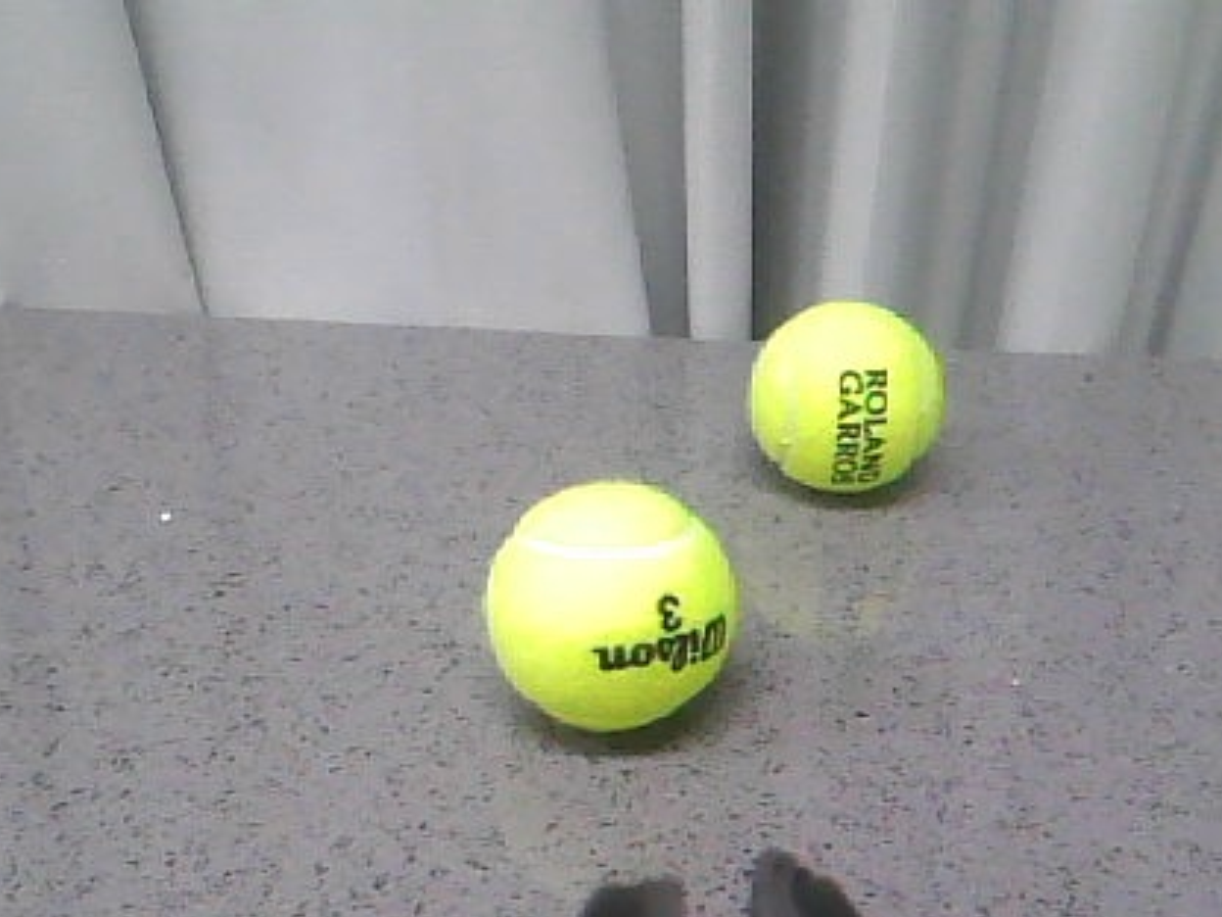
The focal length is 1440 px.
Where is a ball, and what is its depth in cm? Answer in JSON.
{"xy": [609, 595], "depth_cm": 36.2}
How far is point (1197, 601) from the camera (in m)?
0.472
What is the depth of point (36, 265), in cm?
62.3
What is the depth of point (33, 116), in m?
0.584
